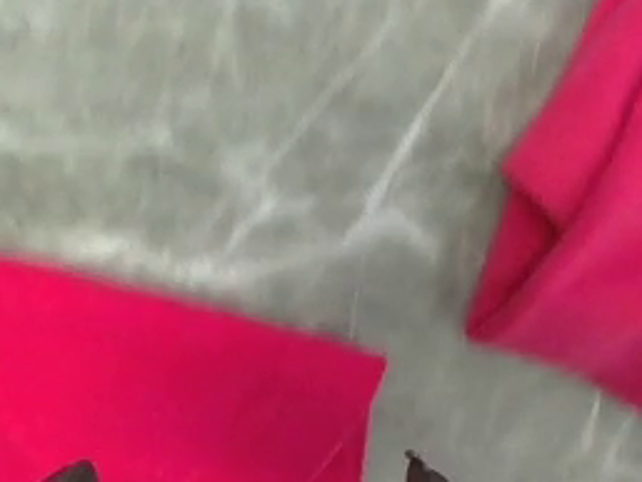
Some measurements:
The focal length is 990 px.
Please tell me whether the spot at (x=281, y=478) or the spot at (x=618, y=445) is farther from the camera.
the spot at (x=618, y=445)
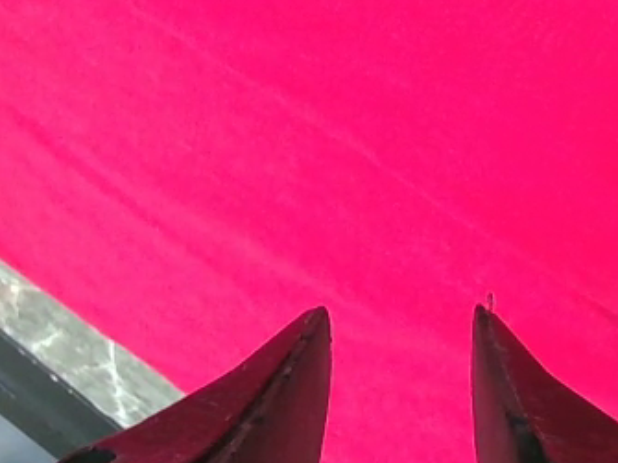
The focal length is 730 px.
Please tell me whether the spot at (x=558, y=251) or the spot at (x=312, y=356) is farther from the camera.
the spot at (x=558, y=251)
